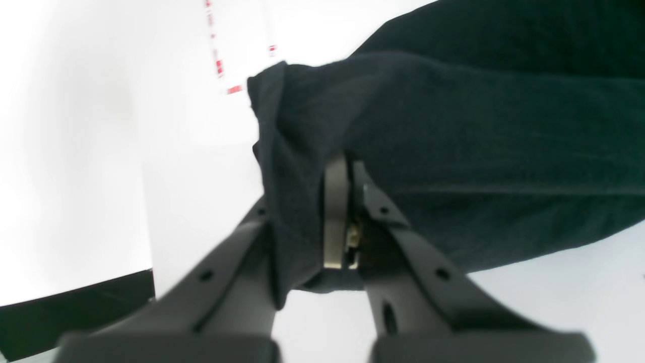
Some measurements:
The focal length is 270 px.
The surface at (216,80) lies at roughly 35 cm from the camera.
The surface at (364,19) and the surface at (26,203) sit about 57 cm from each other.
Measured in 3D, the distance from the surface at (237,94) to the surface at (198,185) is 13 cm.
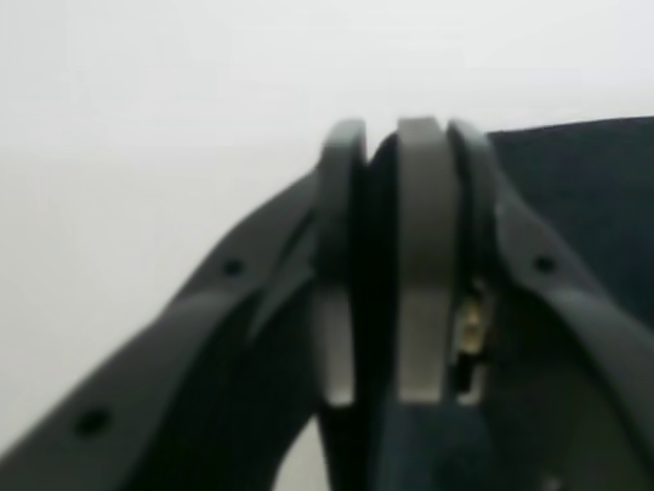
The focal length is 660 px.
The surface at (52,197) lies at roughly 17 cm from the camera.
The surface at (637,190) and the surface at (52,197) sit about 15 cm from each other.
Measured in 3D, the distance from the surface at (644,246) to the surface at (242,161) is 11 cm.
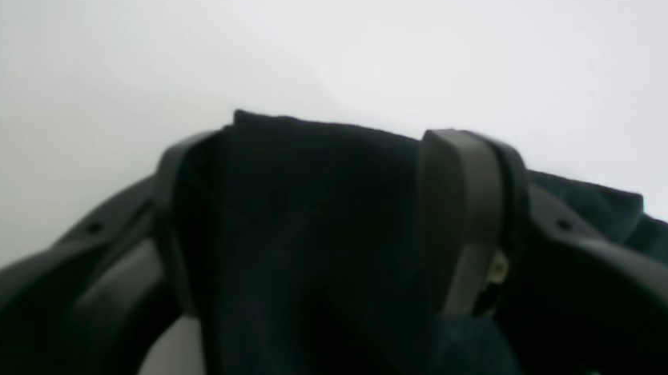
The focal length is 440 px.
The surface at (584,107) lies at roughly 17 cm from the camera.
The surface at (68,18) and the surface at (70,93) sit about 2 cm from each other.
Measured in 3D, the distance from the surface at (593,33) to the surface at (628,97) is 3 cm.
